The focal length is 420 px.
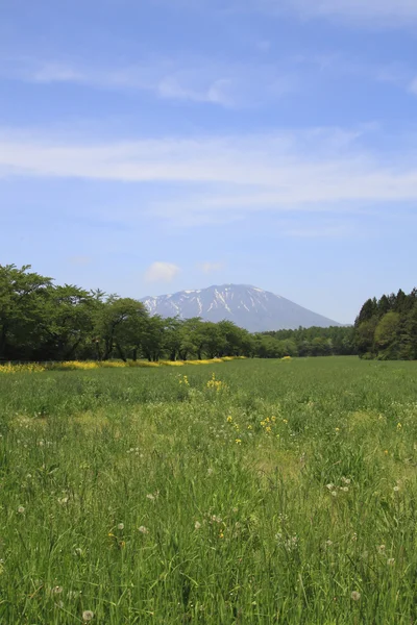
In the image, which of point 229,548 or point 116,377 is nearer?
point 229,548

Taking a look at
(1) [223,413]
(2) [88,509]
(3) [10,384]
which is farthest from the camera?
(3) [10,384]

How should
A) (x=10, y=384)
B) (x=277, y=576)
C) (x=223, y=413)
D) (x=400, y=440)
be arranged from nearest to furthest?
(x=277, y=576) < (x=400, y=440) < (x=223, y=413) < (x=10, y=384)

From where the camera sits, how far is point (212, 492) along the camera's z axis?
4156mm

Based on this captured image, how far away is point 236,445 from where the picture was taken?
6.74 meters

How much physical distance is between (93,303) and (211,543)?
205ft

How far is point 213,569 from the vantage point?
2.80 m

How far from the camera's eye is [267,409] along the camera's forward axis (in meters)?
10.8

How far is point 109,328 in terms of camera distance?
6638 centimetres

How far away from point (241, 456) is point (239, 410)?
16.0 ft

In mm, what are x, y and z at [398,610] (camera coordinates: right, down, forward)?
(1123, 1762, 2504)

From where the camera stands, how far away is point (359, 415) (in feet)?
35.7

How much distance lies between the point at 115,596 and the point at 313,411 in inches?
325

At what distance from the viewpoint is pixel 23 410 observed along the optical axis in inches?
432

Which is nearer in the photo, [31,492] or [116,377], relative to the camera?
[31,492]

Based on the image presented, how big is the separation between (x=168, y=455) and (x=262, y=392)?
1044cm

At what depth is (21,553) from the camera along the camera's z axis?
2951 millimetres

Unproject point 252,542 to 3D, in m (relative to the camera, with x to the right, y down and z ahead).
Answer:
(0.36, 1.86, 3.44)

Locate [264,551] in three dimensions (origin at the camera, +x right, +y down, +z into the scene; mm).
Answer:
(399, 1710, 3033)

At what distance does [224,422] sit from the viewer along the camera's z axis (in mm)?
8773

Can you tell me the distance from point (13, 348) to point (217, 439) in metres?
58.4

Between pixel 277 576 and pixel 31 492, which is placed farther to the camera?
pixel 31 492

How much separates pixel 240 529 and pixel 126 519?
0.97 metres
